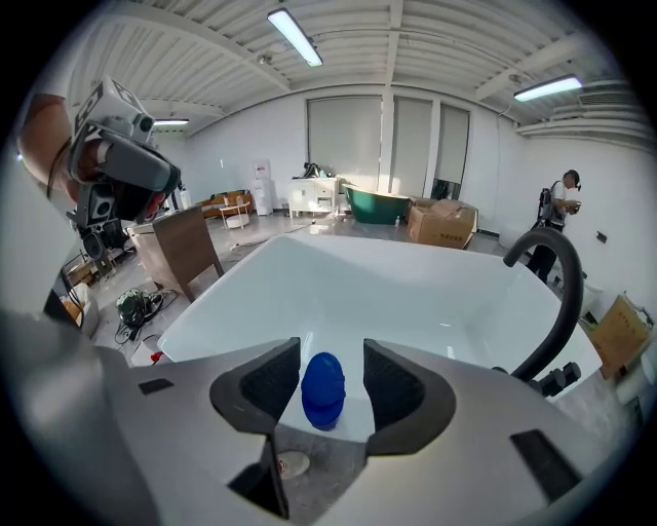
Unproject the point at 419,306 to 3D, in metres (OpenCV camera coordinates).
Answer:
(0.493, 0.240, 0.776)

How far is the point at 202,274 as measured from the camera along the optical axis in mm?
1468

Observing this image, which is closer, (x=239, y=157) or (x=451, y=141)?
(x=451, y=141)

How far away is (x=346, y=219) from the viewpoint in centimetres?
313.8

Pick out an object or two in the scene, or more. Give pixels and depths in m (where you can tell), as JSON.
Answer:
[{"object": "green tub", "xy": [377, 202], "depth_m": 2.612}, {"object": "black curved faucet", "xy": [571, 293]}, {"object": "bathtub", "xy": [411, 293], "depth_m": 0.762}, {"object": "blue bottle", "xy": [323, 389]}]

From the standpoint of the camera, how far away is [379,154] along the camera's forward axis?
2740 mm

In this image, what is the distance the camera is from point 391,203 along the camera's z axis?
259.7 cm

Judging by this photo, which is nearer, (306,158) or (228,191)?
(306,158)

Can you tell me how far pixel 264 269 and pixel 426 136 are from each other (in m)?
3.767

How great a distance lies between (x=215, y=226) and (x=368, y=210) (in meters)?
3.356

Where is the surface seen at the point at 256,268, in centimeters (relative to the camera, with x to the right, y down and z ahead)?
(-32.0, 2.2, 62.8)

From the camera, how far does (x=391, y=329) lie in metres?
0.827

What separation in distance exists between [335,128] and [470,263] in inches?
137.56

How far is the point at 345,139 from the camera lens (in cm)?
271.0

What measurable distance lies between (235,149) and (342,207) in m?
3.178

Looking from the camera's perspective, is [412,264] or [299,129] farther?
[299,129]

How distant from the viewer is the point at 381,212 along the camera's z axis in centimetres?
271.2

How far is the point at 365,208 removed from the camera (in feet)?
8.952
